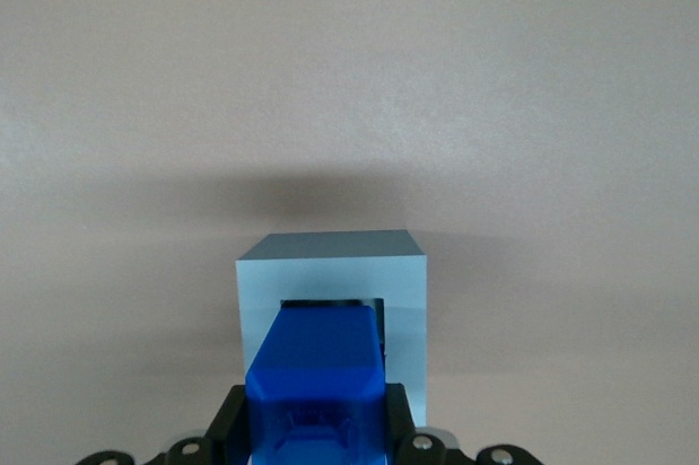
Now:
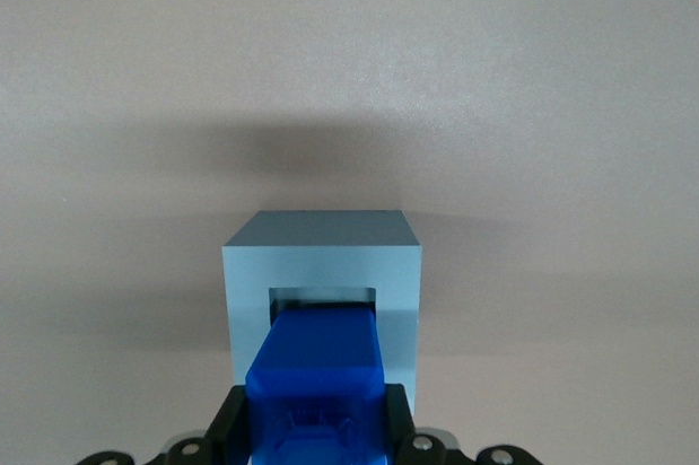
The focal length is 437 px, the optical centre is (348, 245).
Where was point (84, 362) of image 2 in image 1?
[98, 388]
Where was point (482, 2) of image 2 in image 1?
[474, 34]
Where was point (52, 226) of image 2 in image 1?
[73, 252]
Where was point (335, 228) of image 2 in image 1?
[343, 244]
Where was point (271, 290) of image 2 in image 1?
[283, 303]
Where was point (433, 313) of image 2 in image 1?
[441, 330]
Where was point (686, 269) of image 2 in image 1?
[690, 280]
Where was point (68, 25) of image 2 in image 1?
[95, 67]
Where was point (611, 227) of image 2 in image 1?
[612, 240]
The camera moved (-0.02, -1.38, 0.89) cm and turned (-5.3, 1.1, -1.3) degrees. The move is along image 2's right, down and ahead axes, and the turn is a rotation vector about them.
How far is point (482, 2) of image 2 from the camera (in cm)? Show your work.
In image 1: (474, 34)
Lens distortion: small
Corrected for the turn = (474, 34) rotated by (5.3, -1.1, 1.3) degrees = (477, -14)
Parallax in y = -14 - 2 = -16 px
Pixels from centre = -14 - 245 = -259 px
Depth = (focal length × move down - pixels from centre × move ahead) / parallax = (437 × (-1.38) - (-259) × 0.89) / (-16) = (-603.06 - (-230.51)) / (-16) = -372.55 / (-16) = 23.3 cm
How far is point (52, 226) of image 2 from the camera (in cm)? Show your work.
In image 1: (73, 252)
Lens distortion: small
Corrected for the turn = (73, 252) rotated by (5.3, -1.1, 1.3) degrees = (61, 205)
Parallax in y = 205 - 226 = -21 px
Pixels from centre = 205 - 245 = -40 px
Depth = (focal length × move down - pixels from centre × move ahead) / parallax = (437 × (-1.38) - (-40) × 0.89) / (-21) = (-603.06 - (-35.6)) / (-21) = -567.46 / (-21) = 27.0 cm
